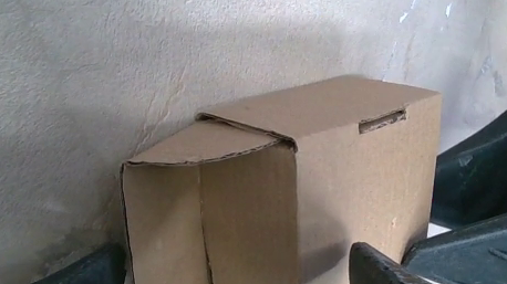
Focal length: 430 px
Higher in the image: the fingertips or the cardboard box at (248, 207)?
The cardboard box at (248, 207)

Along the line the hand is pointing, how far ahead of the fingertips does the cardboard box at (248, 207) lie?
Roughly 0.008 meters

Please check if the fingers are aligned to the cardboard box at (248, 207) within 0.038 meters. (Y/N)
Y

